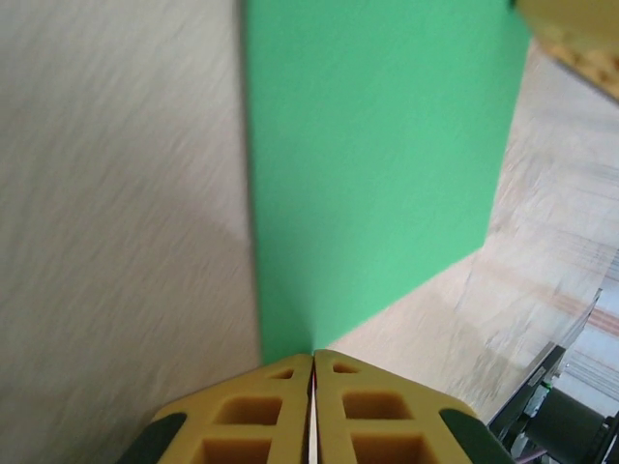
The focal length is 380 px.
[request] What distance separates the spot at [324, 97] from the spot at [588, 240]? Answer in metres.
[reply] ~0.352 m
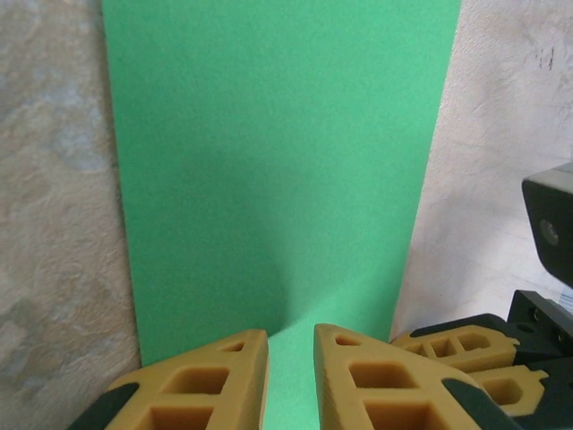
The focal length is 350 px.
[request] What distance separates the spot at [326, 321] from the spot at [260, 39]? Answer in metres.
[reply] ~0.081 m
